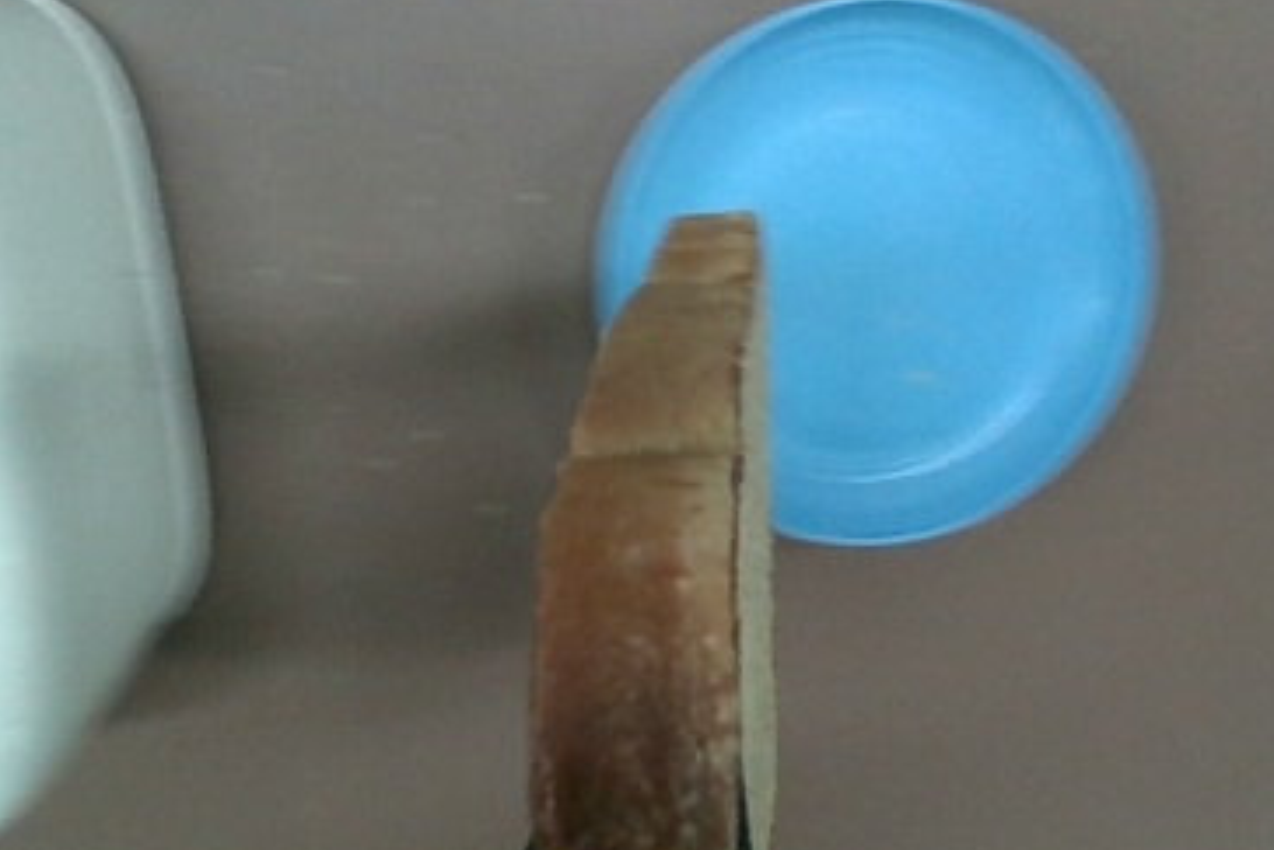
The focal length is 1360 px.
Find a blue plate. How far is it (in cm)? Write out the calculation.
Position in the image: (939, 173)
Edges: (717, 50), (1071, 461)
Span in pixels = √((1071 − 717)² + (461 − 50)²) = 542 px
True span ≈ 20.2 cm
Depth = focal length × true span / span in pixels = 1360 × 20.2 / 542 = 50.7 cm
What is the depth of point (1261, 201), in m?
0.53
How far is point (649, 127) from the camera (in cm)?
46.0
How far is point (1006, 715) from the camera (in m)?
0.55
